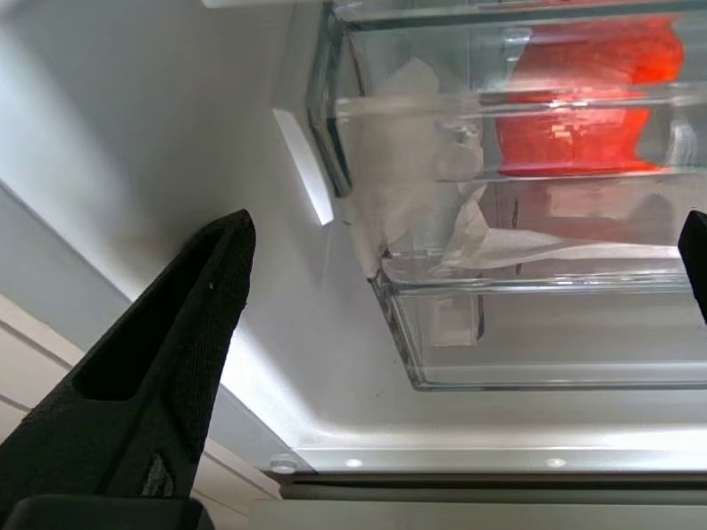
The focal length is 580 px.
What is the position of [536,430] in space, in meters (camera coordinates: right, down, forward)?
(0.078, 0.070, 0.241)

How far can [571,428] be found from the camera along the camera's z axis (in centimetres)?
23.6

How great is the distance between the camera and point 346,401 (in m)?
0.241

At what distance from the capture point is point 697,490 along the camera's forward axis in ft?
0.760

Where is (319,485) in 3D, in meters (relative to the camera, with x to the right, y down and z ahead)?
(-0.015, 0.098, 0.264)

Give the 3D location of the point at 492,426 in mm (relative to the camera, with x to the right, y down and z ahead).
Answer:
(59, 69, 243)

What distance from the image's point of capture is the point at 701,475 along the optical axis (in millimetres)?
232

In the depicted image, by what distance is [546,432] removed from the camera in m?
0.239

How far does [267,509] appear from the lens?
10.34 inches

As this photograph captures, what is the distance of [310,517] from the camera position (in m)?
0.257

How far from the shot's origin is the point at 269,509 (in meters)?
0.263

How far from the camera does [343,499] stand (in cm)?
26.0
